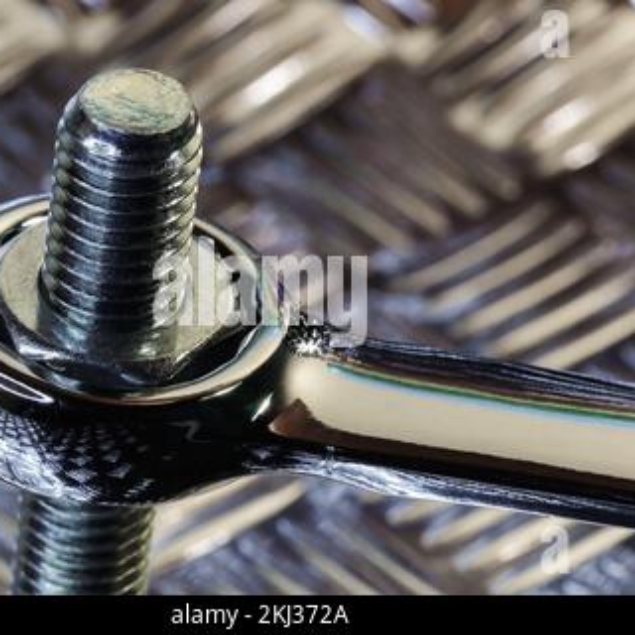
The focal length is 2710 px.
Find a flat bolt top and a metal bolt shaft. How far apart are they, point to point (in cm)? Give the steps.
Flat bolt top: at (135, 102), depth: about 18.9 cm
Metal bolt shaft: at (110, 288), depth: about 19.2 cm
Difference across the image: about 1.3 cm
Depth difference = 19.2 - 18.9 = 0.3 cm
Straight-line distance = sqrt(difference across the image^2 + depth difference^2) = sqrt(1.3^2 + 0.3^2) = 1.3 cm
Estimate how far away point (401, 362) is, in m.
0.195
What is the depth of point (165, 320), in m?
0.197
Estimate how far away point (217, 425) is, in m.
0.191
